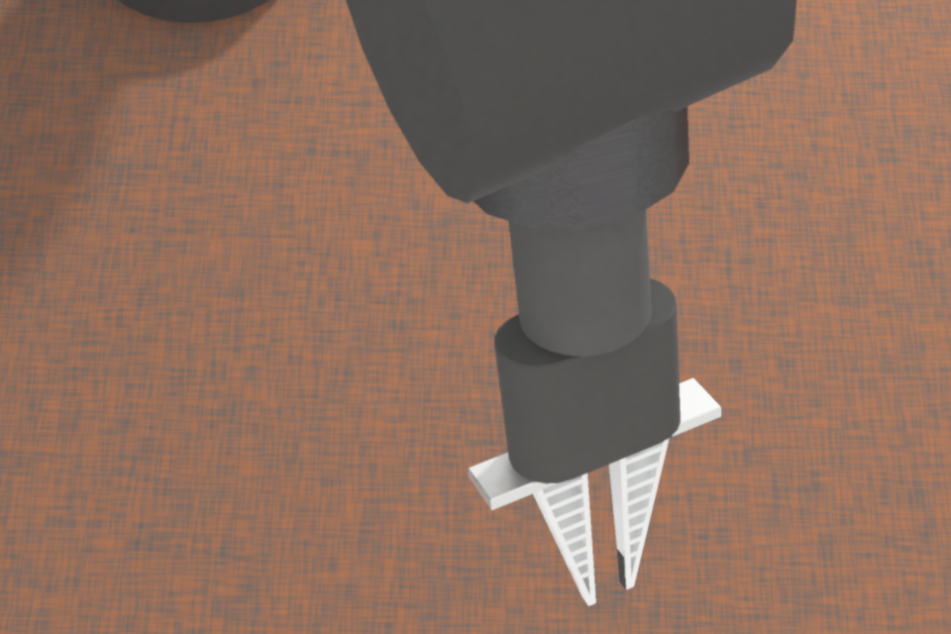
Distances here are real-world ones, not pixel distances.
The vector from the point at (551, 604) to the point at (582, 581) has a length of 11.8 cm.
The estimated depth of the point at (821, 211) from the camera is 91.8 cm.
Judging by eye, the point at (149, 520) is 83.6 cm from the camera.
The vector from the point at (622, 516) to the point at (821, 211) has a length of 29.7 cm.
